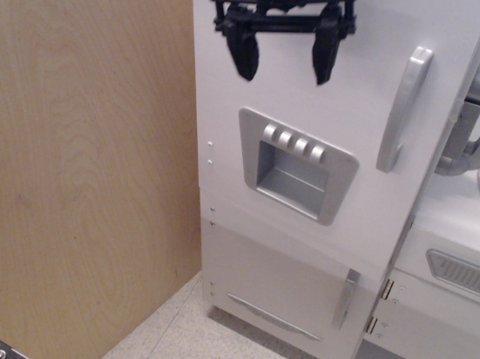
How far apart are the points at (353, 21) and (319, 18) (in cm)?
2.3
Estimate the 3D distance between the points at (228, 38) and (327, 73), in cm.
7.6
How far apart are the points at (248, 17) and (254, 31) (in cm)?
1.1
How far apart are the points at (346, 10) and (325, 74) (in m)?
0.047
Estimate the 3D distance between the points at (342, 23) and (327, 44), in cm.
1.7
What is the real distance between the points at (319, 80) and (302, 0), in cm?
6.1
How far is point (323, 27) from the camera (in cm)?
35.5
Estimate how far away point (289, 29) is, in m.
0.375
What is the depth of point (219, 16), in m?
0.391
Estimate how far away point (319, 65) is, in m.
0.375
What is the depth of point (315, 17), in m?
0.370
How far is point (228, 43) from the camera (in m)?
0.389
